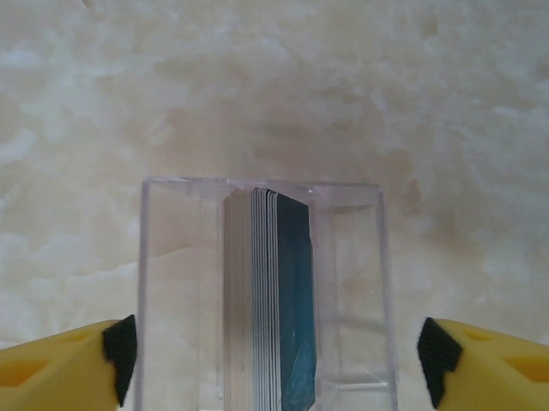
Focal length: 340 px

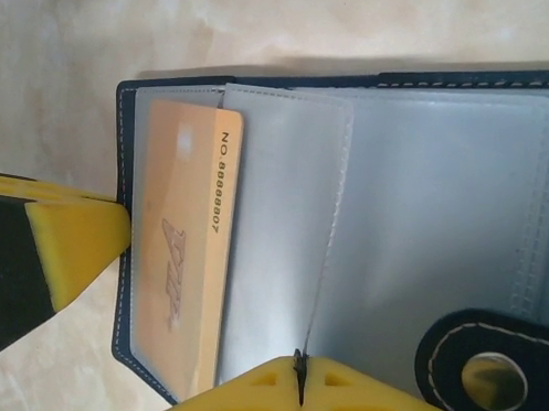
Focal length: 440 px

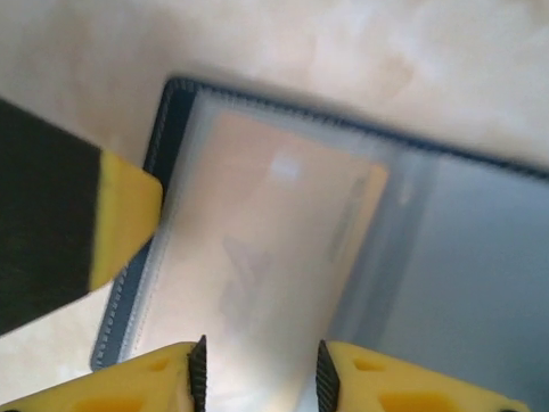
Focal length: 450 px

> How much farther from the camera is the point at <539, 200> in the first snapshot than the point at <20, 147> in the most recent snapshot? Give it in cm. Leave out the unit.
11.2
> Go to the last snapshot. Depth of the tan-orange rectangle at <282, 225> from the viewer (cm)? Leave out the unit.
13.9
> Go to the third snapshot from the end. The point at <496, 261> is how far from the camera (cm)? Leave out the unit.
19.5
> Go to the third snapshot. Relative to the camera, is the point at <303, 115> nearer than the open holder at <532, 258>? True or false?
false
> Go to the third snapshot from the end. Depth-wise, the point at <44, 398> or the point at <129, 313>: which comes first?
point at <44, 398>
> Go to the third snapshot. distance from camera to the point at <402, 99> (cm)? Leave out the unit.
12.9
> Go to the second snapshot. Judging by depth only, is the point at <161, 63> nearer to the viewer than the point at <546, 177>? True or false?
false
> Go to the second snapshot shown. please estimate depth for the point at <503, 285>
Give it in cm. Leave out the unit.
7.6
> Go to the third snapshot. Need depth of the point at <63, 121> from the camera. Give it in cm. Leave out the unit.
16.9
